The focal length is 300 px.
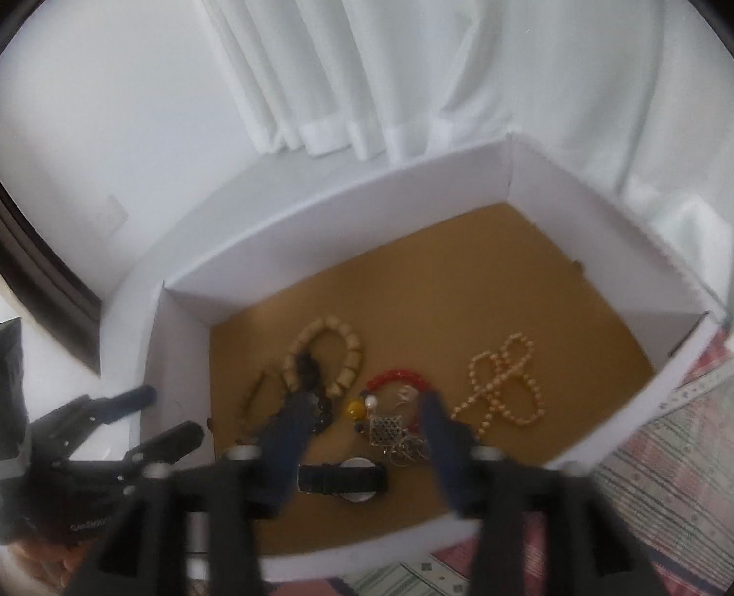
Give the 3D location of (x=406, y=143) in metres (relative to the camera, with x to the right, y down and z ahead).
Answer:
(0.065, -0.259, 0.448)

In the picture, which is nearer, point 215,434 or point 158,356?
point 158,356

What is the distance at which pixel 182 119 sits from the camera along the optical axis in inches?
22.63

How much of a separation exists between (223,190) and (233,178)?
5.7 cm

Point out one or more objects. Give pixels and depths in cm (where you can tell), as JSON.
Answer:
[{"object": "black watch", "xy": [345, 478], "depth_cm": 16.7}, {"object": "silver charm", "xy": [387, 430], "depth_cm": 20.8}, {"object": "pearl string", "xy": [506, 388]}, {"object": "red bracelet", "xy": [396, 376]}]

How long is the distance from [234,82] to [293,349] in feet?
2.459

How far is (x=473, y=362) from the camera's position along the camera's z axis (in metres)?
0.247

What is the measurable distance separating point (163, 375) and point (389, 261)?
280 millimetres

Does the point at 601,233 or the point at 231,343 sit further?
the point at 231,343

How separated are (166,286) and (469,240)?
14.36 inches

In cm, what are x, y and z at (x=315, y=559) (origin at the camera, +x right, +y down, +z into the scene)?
(-2.5, 12.9, 10.4)

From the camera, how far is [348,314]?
0.318 meters

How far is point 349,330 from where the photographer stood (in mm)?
291

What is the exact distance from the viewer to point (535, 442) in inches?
7.51

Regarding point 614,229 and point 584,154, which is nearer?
point 614,229

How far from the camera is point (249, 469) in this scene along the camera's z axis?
6.6 cm

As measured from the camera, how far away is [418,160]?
30.0 centimetres

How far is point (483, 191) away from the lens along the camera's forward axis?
0.345 m
